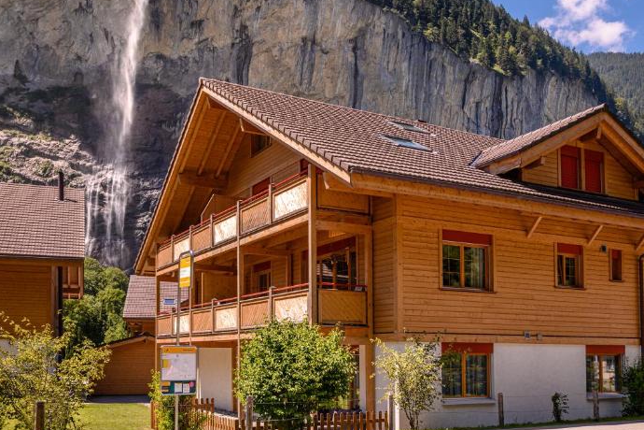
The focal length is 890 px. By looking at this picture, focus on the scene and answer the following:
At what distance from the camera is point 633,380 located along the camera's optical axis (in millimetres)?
23951

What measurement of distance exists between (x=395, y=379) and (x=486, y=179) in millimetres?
5883

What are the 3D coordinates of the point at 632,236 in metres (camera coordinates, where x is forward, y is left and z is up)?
(25.60, -9.01, -0.64)

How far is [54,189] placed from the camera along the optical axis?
41095 mm

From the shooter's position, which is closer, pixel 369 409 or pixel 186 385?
pixel 186 385

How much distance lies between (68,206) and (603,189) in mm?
23392

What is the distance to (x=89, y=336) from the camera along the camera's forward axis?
59.9 m

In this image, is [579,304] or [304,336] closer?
[304,336]

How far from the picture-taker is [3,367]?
51.4 ft

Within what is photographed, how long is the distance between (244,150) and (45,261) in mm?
10506

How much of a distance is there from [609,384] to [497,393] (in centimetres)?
475

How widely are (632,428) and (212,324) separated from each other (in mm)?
12037

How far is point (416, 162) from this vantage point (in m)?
21.5

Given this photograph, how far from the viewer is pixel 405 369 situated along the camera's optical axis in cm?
1922

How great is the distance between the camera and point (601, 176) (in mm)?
25771

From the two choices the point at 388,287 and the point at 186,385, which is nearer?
the point at 186,385

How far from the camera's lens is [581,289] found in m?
24.1

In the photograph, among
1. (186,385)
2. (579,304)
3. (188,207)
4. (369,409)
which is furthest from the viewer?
(188,207)

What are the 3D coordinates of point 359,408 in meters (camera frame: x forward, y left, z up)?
(21.78, -0.93, -4.75)

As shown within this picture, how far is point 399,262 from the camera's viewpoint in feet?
66.6

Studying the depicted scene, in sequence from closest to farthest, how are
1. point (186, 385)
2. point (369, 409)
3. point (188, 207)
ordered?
point (186, 385) → point (369, 409) → point (188, 207)

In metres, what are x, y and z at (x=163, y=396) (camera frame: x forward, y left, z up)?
(21.50, 3.81, -4.38)

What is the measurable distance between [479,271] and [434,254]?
6.05ft
